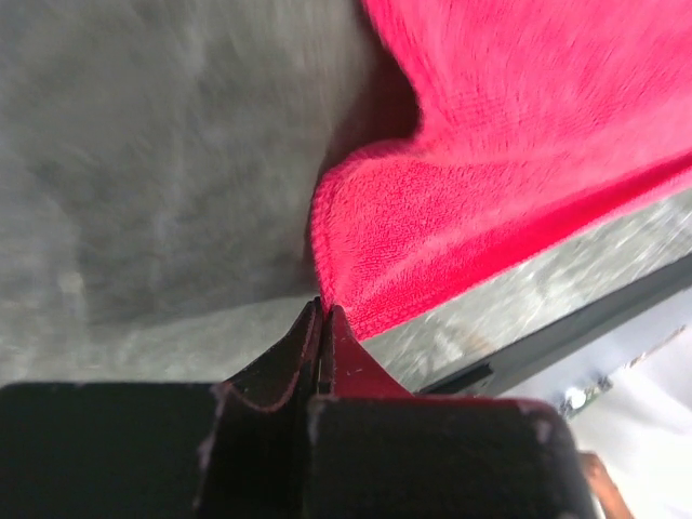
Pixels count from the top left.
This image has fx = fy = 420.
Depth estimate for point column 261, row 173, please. Around 110 mm
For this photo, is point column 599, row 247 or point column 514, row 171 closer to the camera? Point column 514, row 171
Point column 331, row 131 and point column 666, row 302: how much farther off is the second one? Around 463 mm
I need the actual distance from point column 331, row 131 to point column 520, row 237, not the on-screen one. Around 121 mm
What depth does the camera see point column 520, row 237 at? Around 194 mm
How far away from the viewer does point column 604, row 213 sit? Around 206 mm
